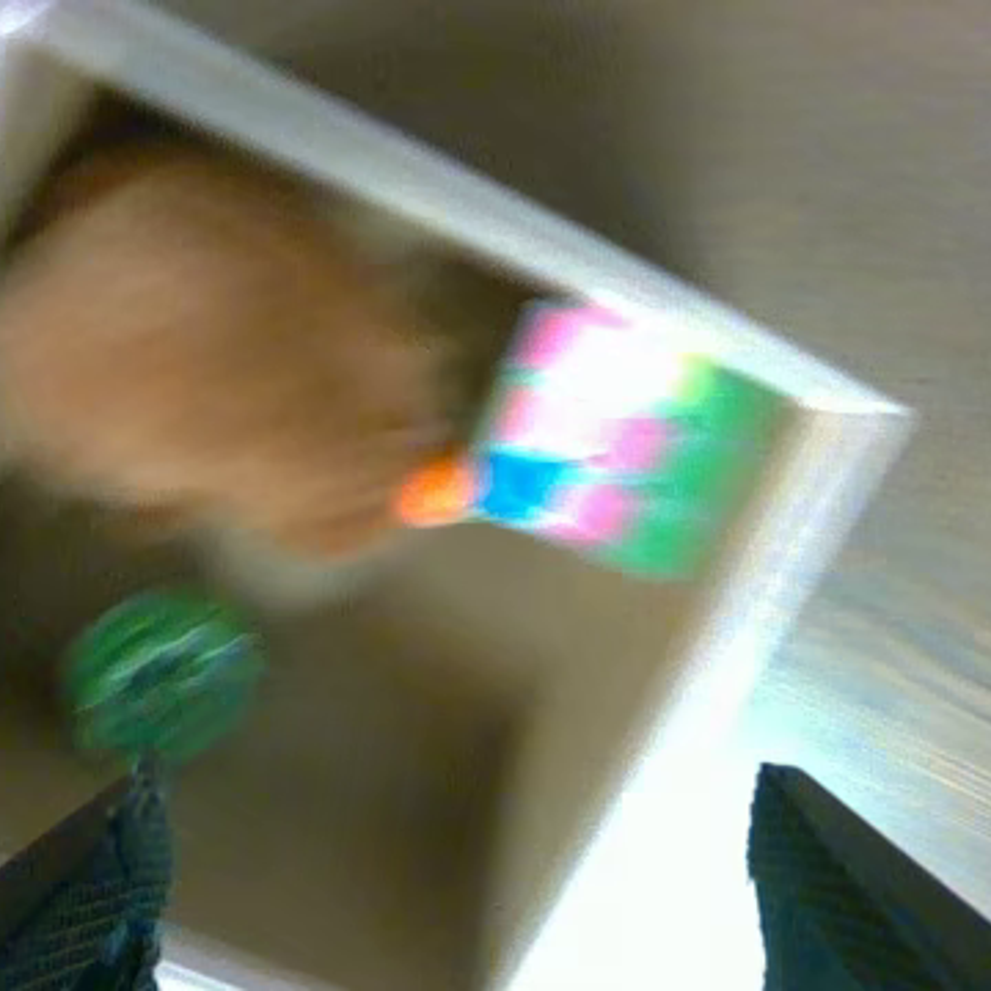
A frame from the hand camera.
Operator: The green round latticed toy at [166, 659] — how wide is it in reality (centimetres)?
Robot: 5.8 cm
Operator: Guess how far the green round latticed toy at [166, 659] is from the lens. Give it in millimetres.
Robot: 271 mm
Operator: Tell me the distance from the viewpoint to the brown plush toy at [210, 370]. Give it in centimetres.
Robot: 19.3 cm
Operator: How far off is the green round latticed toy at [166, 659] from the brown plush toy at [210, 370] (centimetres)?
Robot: 11.5 cm
